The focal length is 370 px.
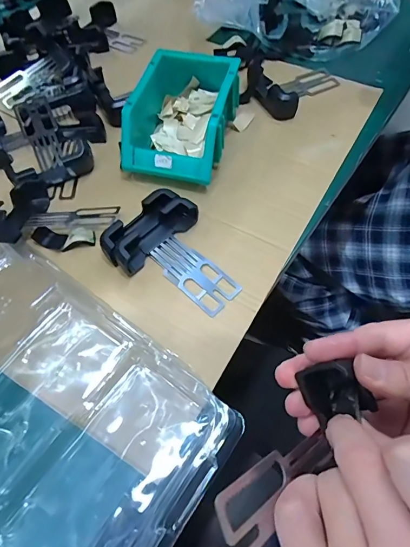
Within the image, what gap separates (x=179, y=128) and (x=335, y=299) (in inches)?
20.01

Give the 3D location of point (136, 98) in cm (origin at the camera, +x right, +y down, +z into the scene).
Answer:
(-7.7, -19.7, 41.5)

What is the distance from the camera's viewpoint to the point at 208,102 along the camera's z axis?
0.460 meters

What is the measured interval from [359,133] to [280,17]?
281 mm

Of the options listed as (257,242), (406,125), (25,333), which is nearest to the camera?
(25,333)

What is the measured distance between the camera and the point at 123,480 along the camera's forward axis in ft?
0.955

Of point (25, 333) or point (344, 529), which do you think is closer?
point (344, 529)

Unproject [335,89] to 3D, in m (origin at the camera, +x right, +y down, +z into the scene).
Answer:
(0.177, -0.250, 0.502)

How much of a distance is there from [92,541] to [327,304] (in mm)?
619

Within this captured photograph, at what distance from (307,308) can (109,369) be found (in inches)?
21.08

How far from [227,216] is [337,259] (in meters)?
0.363

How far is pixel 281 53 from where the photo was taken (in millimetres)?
549

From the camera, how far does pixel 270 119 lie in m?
0.483

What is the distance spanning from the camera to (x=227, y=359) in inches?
13.30

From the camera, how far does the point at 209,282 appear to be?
0.370 metres

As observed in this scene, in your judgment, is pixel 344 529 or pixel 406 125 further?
pixel 406 125

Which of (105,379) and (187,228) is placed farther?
(187,228)

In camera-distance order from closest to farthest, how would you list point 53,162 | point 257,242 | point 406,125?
1. point 257,242
2. point 53,162
3. point 406,125

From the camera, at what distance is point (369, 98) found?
49.0 cm

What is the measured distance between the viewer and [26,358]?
0.340m

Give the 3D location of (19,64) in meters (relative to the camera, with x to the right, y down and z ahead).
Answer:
(-0.284, -0.320, 0.566)

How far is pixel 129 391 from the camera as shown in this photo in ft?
1.045

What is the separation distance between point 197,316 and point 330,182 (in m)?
0.229
